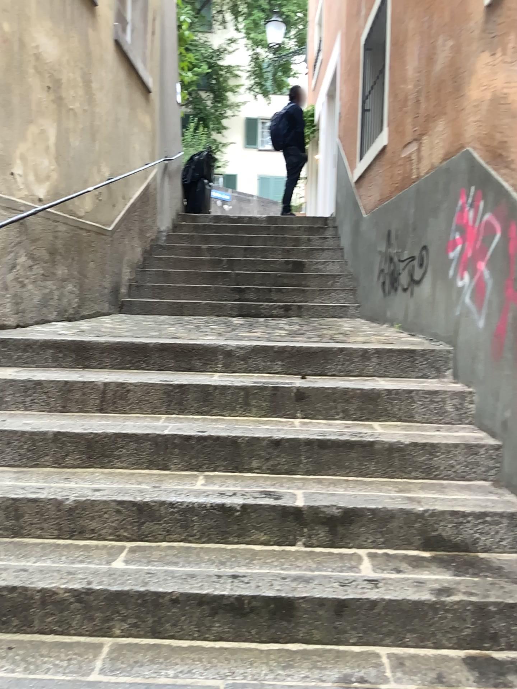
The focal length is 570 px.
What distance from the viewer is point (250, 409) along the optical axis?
257 centimetres

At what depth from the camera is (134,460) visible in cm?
231

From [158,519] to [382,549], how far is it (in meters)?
0.79

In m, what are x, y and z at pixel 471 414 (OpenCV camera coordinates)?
(0.94, 0.34, 2.52)

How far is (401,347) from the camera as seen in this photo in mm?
2967

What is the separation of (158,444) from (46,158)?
2.42 m

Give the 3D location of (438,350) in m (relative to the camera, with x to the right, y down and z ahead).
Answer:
(0.93, 0.07, 2.93)

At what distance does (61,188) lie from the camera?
4117 millimetres

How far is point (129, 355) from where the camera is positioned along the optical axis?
2.94 m

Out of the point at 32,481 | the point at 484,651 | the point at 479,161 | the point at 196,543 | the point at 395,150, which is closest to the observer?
the point at 484,651

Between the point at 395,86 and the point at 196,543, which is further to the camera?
the point at 395,86

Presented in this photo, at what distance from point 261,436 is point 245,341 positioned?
887mm

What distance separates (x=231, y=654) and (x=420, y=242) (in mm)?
2481

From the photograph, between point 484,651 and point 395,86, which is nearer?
point 484,651

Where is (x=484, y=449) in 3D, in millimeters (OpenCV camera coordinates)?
(931, 461, 2342)

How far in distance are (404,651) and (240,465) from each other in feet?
2.92

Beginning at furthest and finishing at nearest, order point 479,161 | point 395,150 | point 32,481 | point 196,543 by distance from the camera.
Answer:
point 395,150, point 479,161, point 32,481, point 196,543

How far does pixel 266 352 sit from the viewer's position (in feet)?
9.75

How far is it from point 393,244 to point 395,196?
345mm

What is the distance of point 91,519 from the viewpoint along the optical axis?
2.03 metres

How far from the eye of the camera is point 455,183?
2.83 m

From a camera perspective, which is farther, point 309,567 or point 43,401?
point 43,401

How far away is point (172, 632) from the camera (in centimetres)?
173
